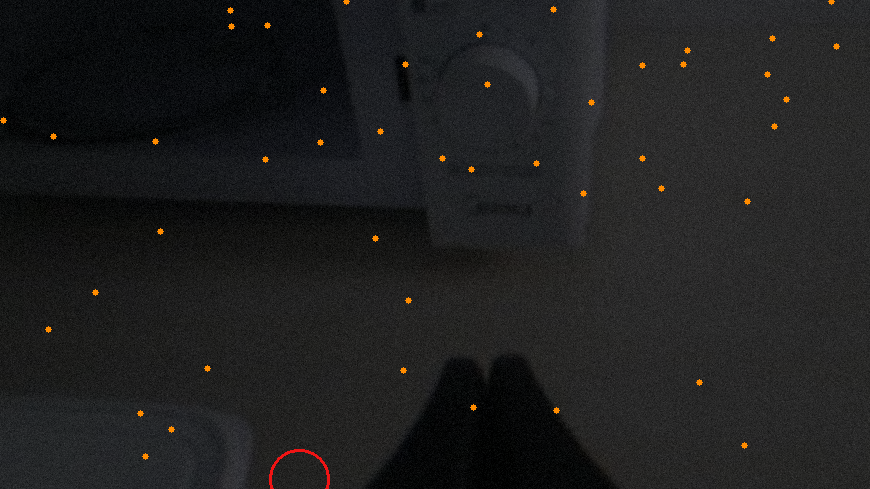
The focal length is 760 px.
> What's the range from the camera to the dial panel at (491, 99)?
0.323 metres
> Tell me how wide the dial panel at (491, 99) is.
0.044 metres
